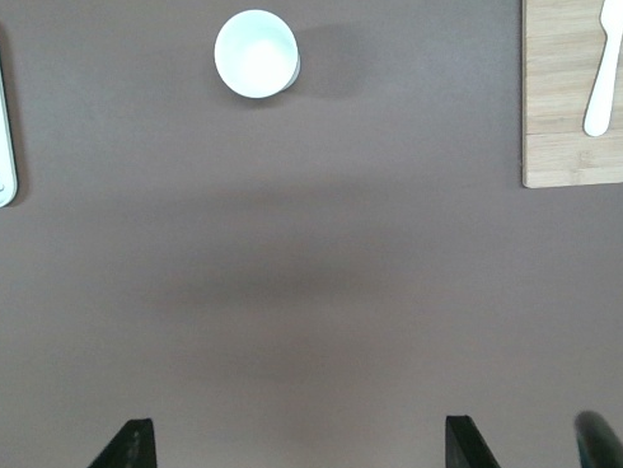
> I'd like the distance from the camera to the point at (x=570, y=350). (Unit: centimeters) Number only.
54.5
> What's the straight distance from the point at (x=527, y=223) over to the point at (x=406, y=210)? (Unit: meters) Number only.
0.131
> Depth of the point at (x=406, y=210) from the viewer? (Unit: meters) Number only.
0.541
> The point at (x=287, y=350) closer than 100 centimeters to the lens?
Yes
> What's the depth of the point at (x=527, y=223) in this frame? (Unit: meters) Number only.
0.523
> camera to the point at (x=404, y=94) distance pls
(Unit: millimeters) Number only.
516
